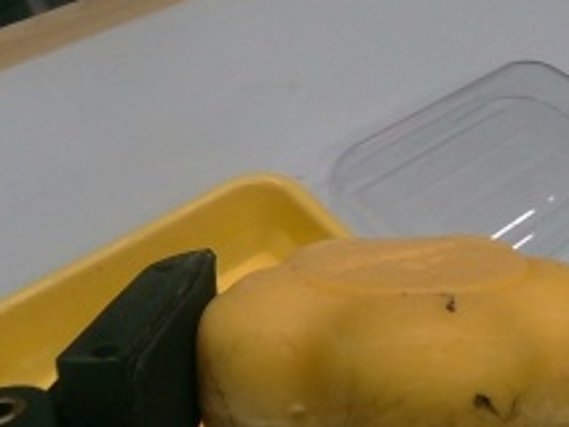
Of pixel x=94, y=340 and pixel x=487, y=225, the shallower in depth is pixel x=94, y=340.
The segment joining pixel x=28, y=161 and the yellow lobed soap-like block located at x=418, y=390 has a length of 276 mm.
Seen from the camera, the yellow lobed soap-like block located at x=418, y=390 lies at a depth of 61 mm.
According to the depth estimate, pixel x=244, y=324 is 76 mm from the camera.
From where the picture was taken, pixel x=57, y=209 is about 272 mm away.
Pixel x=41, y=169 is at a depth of 292 mm.
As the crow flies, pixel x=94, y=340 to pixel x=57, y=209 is 216 mm.
